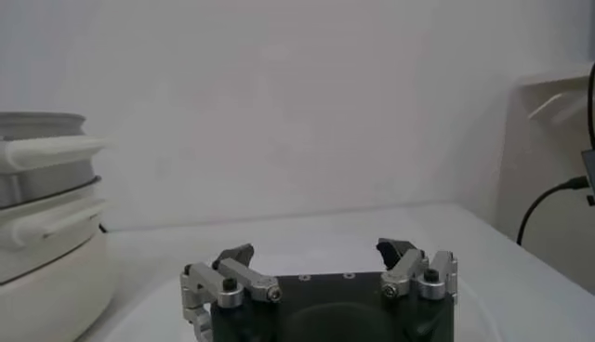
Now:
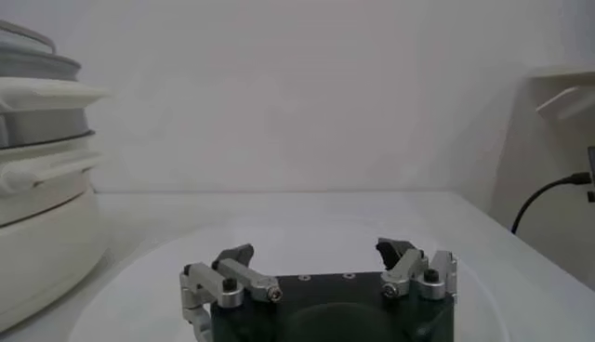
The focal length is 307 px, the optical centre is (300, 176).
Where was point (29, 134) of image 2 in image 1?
[38, 189]
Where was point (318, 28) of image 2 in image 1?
[307, 58]
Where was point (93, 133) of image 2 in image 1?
[99, 179]
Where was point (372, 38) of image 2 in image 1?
[360, 63]
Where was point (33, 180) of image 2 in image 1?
[43, 233]
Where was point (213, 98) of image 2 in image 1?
[213, 133]
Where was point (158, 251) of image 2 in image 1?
[165, 288]
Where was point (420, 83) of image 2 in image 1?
[411, 100]
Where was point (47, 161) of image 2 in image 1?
[56, 212]
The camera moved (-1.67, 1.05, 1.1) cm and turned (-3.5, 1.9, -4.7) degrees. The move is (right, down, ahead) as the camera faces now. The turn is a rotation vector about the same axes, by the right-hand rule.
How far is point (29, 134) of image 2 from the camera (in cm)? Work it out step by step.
Same point in image 1: (38, 189)
Lens distortion: small
Corrected for the turn = (38, 189) rotated by (3.5, -1.9, 4.7) degrees = (20, 148)
Parallax in y = 148 − 134 = 14 px
Pixels from centre = 148 − 176 = -28 px
Depth = (focal length × move down − pixels from centre × move ahead) ÷ parallax = (307 × 1.05 − (-28) × 1.1) ÷ 14 = (322.35 − (-30.8)) ÷ 14 = 353.15 ÷ 14 = 25.2 cm
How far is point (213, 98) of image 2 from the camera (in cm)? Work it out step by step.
Same point in image 1: (213, 133)
Lens distortion: small
Corrected for the turn = (213, 133) rotated by (3.5, -1.9, 4.7) degrees = (206, 106)
Parallax in y = 106 − 98 = 8 px, too small to triangulate
Depth by eye ≈ 56.0 cm
